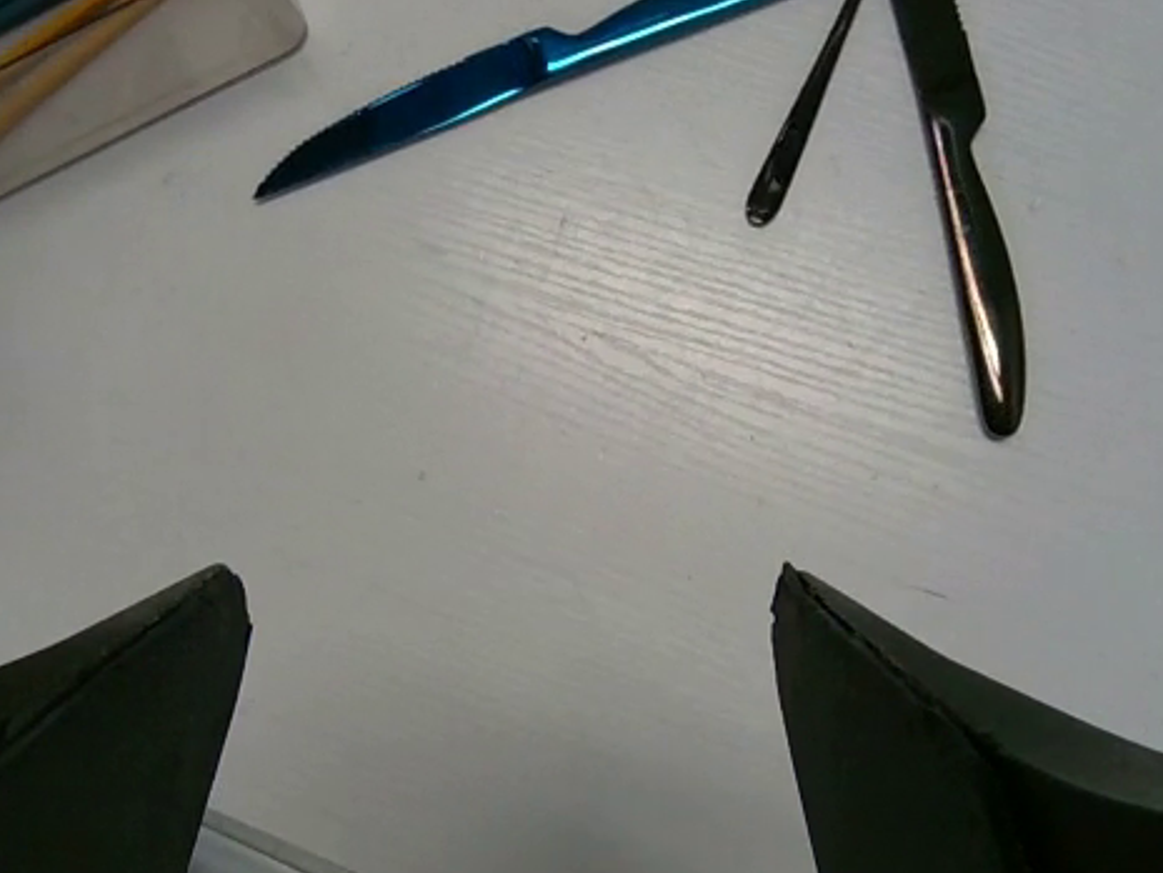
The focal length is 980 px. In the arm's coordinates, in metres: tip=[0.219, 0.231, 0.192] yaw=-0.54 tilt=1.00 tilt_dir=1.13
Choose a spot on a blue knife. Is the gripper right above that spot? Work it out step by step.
Blue knife: pixel (538, 58)
Where the gripper would land: (611, 590)
Offset right in the picture ≈ -0.024 m
Offset up in the picture ≈ 0.180 m
Picture right, in the arm's axes = (cos(yaw), sin(yaw)) = (cos(-0.54), sin(-0.54)) = (0.858, -0.514)
Picture up, in the arm's axes = (-sin(yaw), cos(yaw)) = (0.514, 0.858)
Move = offset right × picture right + offset up × picture up = -0.024 × (0.858, -0.514) + 0.180 × (0.514, 0.858) = (0.072, 0.167) m
New position = tip + move = (0.219, 0.231) + (0.072, 0.167) = (0.291, 0.398) m
Length of the move = √(0.072² + 0.167²) = 0.182 m
Lined up (within 0.02 m)? 0.182 ≥ 0.02, so no
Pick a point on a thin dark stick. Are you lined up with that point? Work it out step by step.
Thin dark stick: pixel (784, 156)
Where the gripper would land: (611, 590)
Offset right in the picture ≈ 0.058 m
Offset up in the picture ≈ 0.143 m
Picture right, in the arm's axes = (cos(yaw), sin(yaw)) = (cos(-0.54), sin(-0.54)) = (0.858, -0.514)
Picture up, in the arm's axes = (-sin(yaw), cos(yaw)) = (0.514, 0.858)
Move = offset right × picture right + offset up × picture up = 0.058 × (0.858, -0.514) + 0.143 × (0.514, 0.858) = (0.123, 0.093) m
New position = tip + move = (0.219, 0.231) + (0.123, 0.093) = (0.342, 0.324) m
Length of the move = √(0.123² + 0.093²) = 0.154 m
Lined up (within 0.02 m)? 0.154 ≥ 0.02, so no
